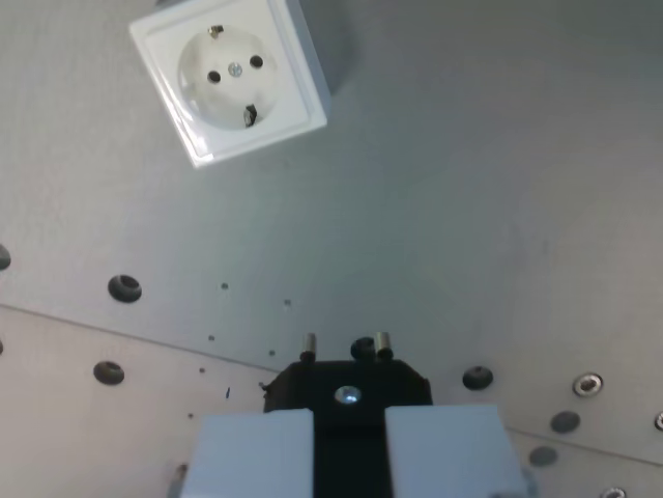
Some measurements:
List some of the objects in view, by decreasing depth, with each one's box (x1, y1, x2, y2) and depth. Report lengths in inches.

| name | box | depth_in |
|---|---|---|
| metal screw | [573, 372, 603, 397] | 15.0 |
| white power socket | [131, 0, 330, 167] | 10.2 |
| metal screw | [228, 62, 242, 78] | 10.1 |

